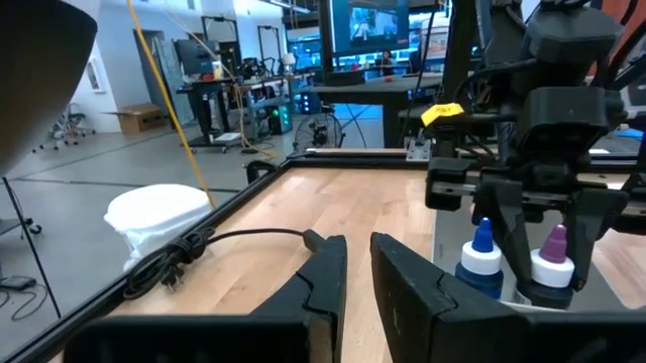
Input: i need the depth for the blue-capped bottle at pixel (478,272)
Output: 251 mm
Input: The blue-capped bottle at pixel (478,272) — how much sideways and how much up or down to line up?
Output: 108 mm to the right, then 94 mm down
